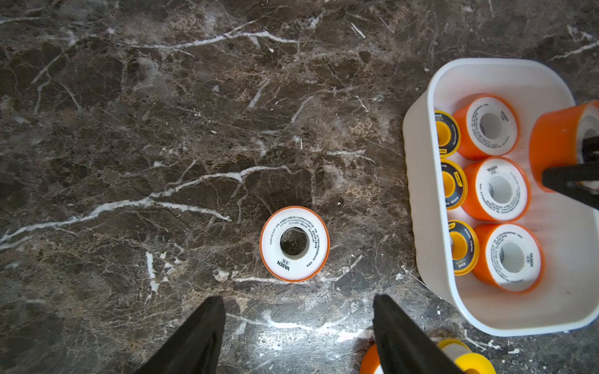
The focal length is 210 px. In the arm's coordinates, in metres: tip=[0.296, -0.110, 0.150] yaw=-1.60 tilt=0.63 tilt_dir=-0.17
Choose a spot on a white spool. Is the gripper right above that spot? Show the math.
White spool: pixel (296, 268)
Where the gripper would land: (285, 258)
Offset right in the image ~ 0.011 m
Offset up in the image ~ -0.009 m
Image right, in the arm's axes = (cos(yaw), sin(yaw)) = (cos(-1.60), sin(-1.60)) = (-0.029, -1.000)
Image up, in the arm's axes = (-sin(yaw), cos(yaw)) = (1.000, -0.029)
Move = offset right * image right + offset up * image up = 0.011 * (-0.029, -1.000) + (-0.009) * (1.000, -0.029) = (-0.009, -0.011) m
New position = tip + move = (0.296, -0.110) + (-0.009, -0.011) = (0.287, -0.121) m
Length of the move = sqrt((-0.009)**2 + (-0.011)**2) = 0.014 m
Lined up (within 0.02 m)? 0.014 < 0.02, so yes
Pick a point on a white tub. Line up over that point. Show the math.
White tub: pixel (462, 84)
Where the gripper would land: (285, 258)
Offset right in the image ~ 0.196 m
Offset up in the image ~ 0.176 m
Image right, in the arm's axes = (cos(yaw), sin(yaw)) = (cos(-1.60), sin(-1.60)) = (-0.029, -1.000)
Image up, in the arm's axes = (-sin(yaw), cos(yaw)) = (1.000, -0.029)
Move = offset right * image right + offset up * image up = 0.196 * (-0.029, -1.000) + 0.176 * (1.000, -0.029) = (0.170, -0.201) m
New position = tip + move = (0.296, -0.110) + (0.170, -0.201) = (0.466, -0.311) m
Length of the move = sqrt(0.170**2 + (-0.201)**2) = 0.263 m
Already lined up (within 0.02 m)? 0.263 >= 0.02, so no
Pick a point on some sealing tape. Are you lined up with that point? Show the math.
Sealing tape: pixel (487, 120)
Where the gripper would land: (285, 258)
Offset right in the image ~ 0.243 m
Offset up in the image ~ 0.148 m
Image right, in the arm's axes = (cos(yaw), sin(yaw)) = (cos(-1.60), sin(-1.60)) = (-0.029, -1.000)
Image up, in the arm's axes = (-sin(yaw), cos(yaw)) = (1.000, -0.029)
Move = offset right * image right + offset up * image up = 0.243 * (-0.029, -1.000) + 0.148 * (1.000, -0.029) = (0.141, -0.247) m
New position = tip + move = (0.296, -0.110) + (0.141, -0.247) = (0.437, -0.357) m
Length of the move = sqrt(0.141**2 + (-0.247)**2) = 0.284 m
Lined up (within 0.02 m)? 0.284 >= 0.02, so no
